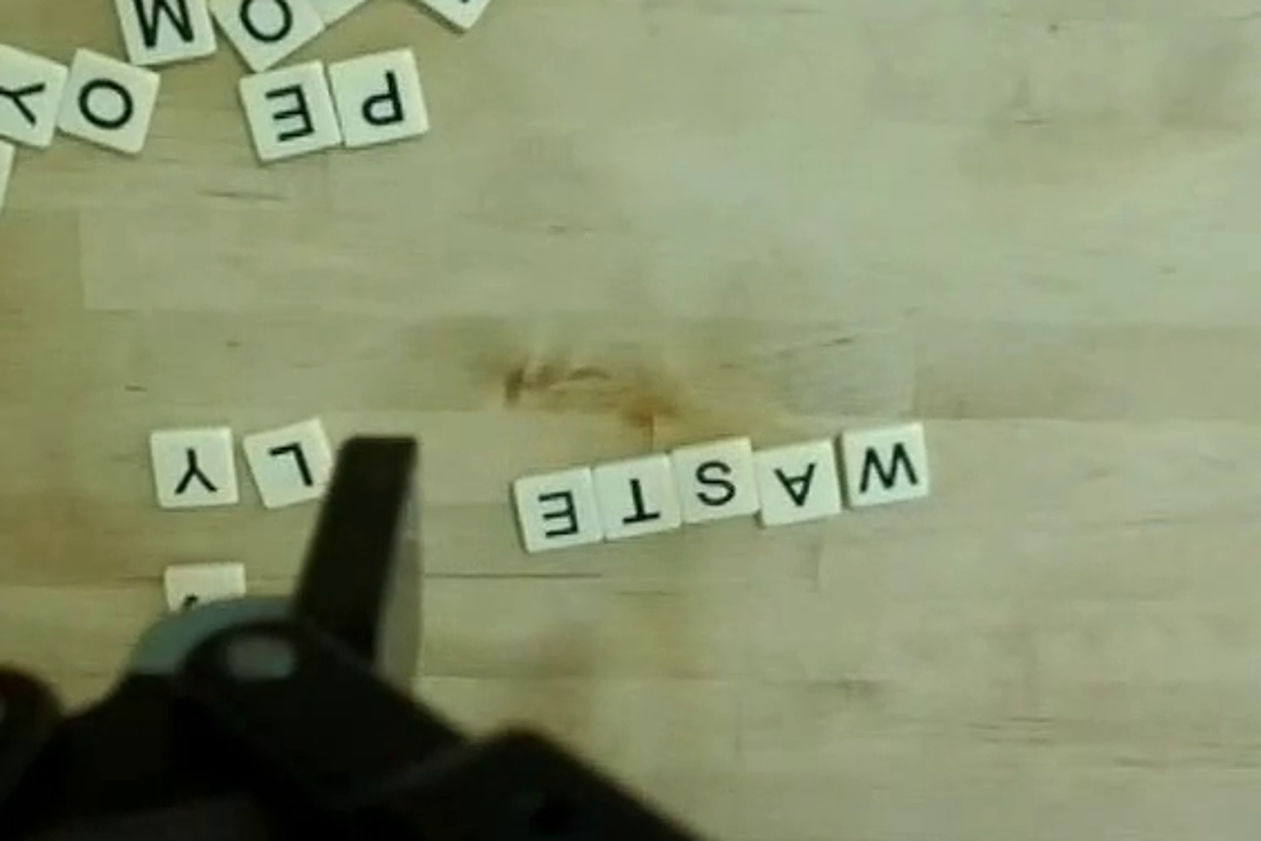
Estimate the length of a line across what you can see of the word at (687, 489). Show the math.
Actual span ≈ 9.7 cm
Edge pixels: (515, 508), (926, 464)
Span in pixels = √((926 - 515)² + (508 - 464)²) = 413 px
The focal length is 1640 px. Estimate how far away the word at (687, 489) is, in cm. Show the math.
Distance = focal length × actual span / span in pixels = 1640 × 9.7 / 413 = 38.5 cm
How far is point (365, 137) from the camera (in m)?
0.357
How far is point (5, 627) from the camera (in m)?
0.397
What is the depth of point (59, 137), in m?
0.360
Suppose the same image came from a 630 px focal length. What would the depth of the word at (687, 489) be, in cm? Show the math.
Distance = focal length × actual span / span in pixels = 630 × 9.7 / 413 = 14.8 cm
